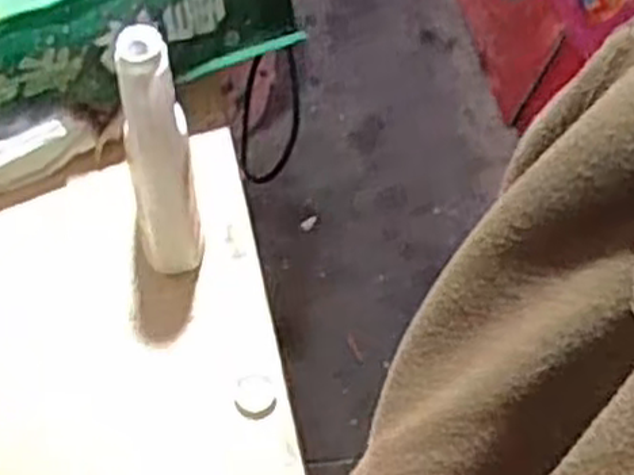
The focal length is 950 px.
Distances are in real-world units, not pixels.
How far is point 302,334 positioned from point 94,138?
2.919 feet

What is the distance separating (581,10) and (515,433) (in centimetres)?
116.5

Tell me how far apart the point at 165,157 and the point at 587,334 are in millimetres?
377

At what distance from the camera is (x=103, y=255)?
2.498 ft

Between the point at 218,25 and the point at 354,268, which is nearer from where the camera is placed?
the point at 218,25

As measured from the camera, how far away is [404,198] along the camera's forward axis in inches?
66.84

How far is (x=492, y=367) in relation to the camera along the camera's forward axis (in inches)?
12.63

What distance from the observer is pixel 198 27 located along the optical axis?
741mm

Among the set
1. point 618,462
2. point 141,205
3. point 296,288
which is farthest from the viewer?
point 296,288

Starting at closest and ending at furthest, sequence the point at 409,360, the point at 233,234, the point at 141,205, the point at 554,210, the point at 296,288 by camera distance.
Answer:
the point at 554,210, the point at 409,360, the point at 141,205, the point at 233,234, the point at 296,288

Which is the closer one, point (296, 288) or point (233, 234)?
point (233, 234)

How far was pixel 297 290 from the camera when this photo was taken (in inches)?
62.61

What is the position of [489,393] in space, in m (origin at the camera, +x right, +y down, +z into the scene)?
(0.055, 0.051, 0.318)

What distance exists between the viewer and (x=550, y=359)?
31.1 centimetres

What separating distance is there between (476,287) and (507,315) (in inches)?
0.56

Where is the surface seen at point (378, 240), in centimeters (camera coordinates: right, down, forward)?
(10.2, 0.5, 164.2)

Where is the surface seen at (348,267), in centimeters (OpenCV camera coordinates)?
(5.1, 5.0, 159.6)

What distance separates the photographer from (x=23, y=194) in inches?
29.67

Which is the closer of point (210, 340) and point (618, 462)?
point (618, 462)

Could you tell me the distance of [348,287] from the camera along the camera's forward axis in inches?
62.95

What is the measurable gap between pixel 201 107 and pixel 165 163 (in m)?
0.960

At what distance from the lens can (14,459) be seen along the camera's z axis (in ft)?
2.151

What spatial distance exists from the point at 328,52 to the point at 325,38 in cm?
2.4
